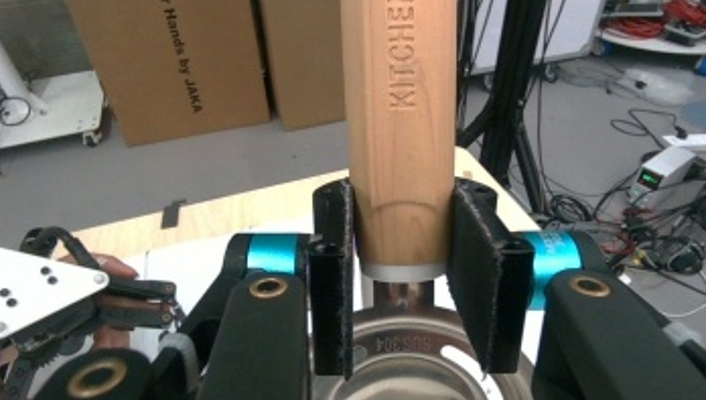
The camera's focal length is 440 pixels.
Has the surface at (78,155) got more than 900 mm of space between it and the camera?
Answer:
Yes.
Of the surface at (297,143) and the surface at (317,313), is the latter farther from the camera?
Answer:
No.
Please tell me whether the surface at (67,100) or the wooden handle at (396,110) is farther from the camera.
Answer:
The surface at (67,100).
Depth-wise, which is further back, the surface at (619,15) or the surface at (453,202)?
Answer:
The surface at (619,15).
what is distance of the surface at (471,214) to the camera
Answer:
90 mm.
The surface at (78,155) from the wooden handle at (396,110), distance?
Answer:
2167 mm.
